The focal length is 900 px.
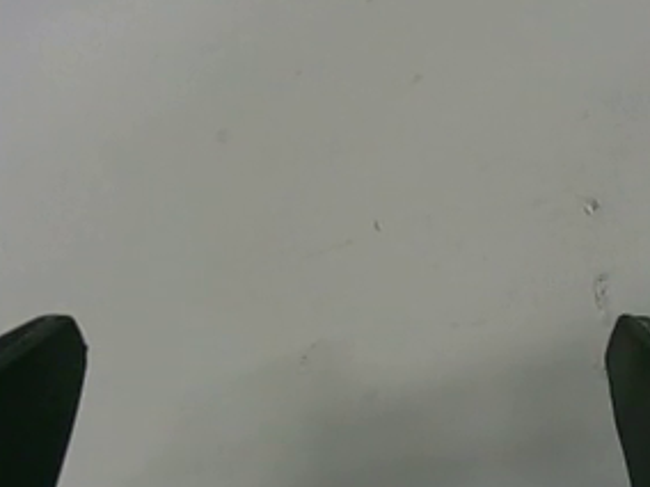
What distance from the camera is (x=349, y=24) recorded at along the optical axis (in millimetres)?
237

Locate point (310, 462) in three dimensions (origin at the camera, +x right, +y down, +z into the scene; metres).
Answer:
(-0.004, 0.061, 0.251)

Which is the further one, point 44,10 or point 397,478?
point 44,10

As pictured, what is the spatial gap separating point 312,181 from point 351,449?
0.074 m

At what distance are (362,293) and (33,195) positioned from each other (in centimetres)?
13.9

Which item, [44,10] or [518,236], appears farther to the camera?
[44,10]

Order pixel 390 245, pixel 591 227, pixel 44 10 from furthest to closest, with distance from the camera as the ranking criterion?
pixel 44 10, pixel 390 245, pixel 591 227

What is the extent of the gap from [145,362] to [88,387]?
0.096 ft

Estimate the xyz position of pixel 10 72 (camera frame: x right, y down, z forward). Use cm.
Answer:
(-11.2, -6.2, 31.9)

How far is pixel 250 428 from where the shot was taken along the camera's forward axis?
0.262 metres

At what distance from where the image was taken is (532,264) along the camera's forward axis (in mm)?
210

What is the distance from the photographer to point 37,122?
0.311 m

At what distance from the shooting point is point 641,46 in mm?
192

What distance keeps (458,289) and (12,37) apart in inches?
7.60

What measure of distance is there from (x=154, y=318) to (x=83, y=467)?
0.064 meters

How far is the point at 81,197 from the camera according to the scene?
0.299 metres

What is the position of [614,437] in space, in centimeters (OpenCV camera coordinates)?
(6.7, 4.5, 20.1)

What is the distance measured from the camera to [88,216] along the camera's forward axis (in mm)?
298

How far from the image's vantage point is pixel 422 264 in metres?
0.227

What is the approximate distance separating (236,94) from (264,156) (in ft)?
0.069

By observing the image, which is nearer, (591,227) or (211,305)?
(591,227)

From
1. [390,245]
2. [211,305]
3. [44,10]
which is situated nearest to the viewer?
[390,245]

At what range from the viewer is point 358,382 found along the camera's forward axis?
9.44 inches
